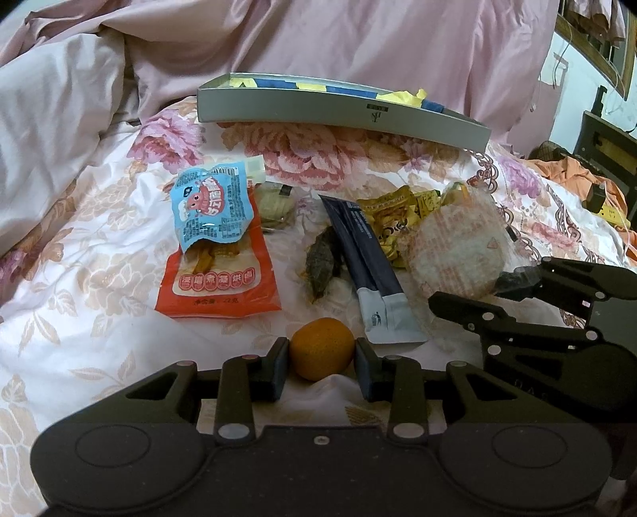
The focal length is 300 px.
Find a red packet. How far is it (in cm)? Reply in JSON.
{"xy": [219, 286], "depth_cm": 18.2}
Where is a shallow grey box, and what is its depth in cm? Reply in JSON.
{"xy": [342, 111], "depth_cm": 26.3}
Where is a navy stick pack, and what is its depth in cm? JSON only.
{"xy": [366, 263], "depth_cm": 21.0}
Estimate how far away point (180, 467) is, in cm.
4.4
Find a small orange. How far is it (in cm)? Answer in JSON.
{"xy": [321, 354], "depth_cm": 13.3}
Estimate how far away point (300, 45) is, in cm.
48.4
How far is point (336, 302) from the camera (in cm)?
19.8
